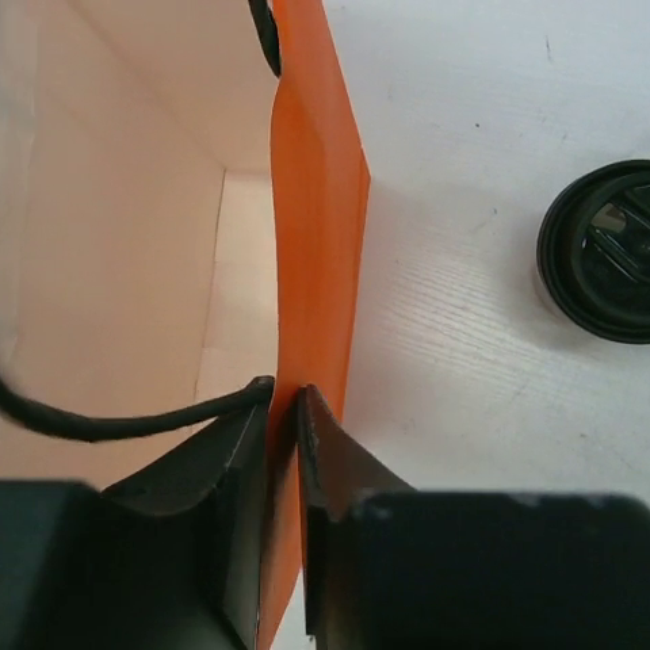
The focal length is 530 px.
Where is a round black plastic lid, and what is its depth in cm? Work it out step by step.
Location: (638, 243)
Edges: (638, 161), (638, 343)
Size in the image = 343 - 161 = 182 px
True size ~ 8.7 cm
Distance = focal length * true size / size in the image = 530 * 8.7 / 182 = 25.3 cm
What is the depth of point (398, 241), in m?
0.377
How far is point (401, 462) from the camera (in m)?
0.369
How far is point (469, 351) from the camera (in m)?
0.362
